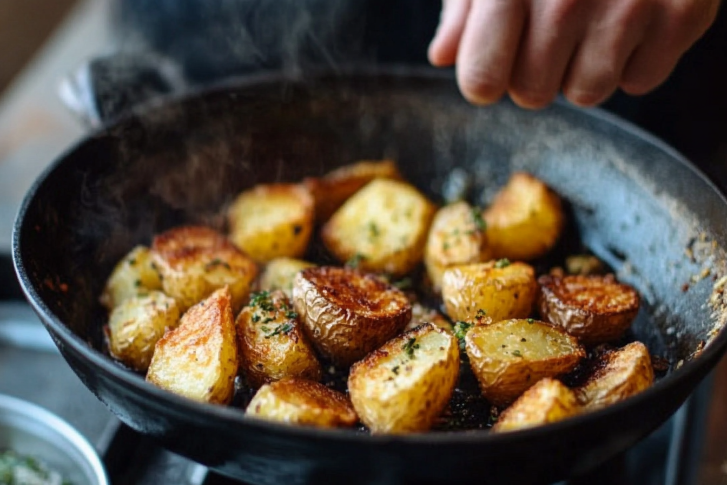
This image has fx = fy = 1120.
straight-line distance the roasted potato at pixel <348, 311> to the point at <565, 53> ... 143 mm.
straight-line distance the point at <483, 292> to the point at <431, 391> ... 75 mm.
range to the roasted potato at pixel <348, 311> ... 435 mm.
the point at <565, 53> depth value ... 467 mm.
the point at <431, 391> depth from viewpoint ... 400 mm.
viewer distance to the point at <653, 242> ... 520 mm.
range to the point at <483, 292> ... 463 mm.
